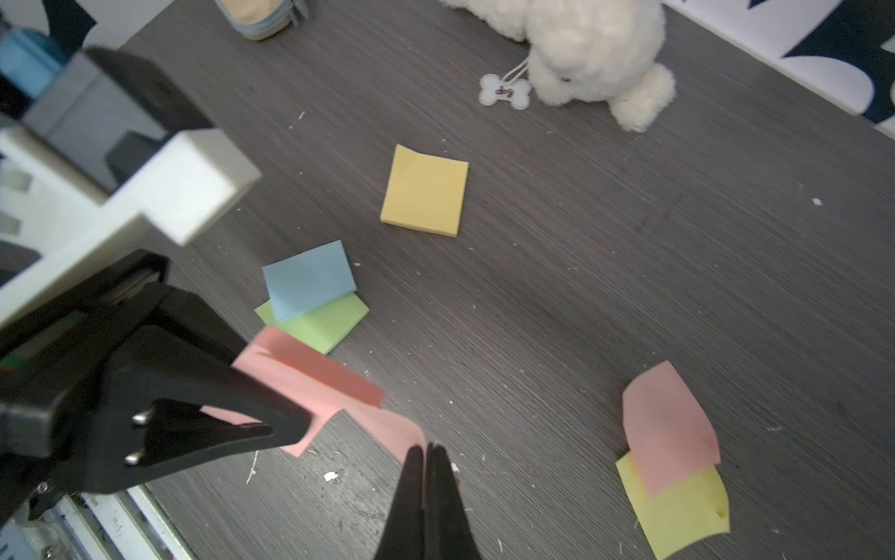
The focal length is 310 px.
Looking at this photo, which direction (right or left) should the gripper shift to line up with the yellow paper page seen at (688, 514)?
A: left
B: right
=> B
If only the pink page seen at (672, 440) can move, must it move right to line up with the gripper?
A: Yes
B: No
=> B
